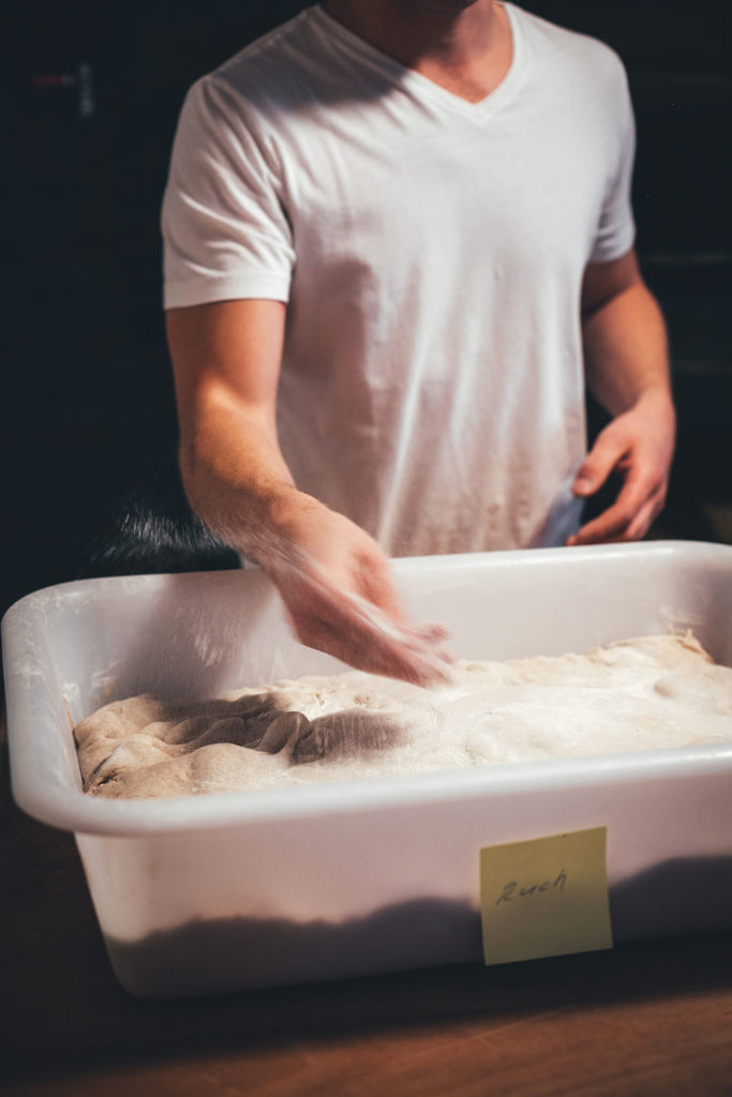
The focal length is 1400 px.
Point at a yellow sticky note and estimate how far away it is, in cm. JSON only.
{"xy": [546, 898], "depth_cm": 84.3}
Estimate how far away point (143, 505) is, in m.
1.139
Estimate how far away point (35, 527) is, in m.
1.181
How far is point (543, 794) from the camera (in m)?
0.807
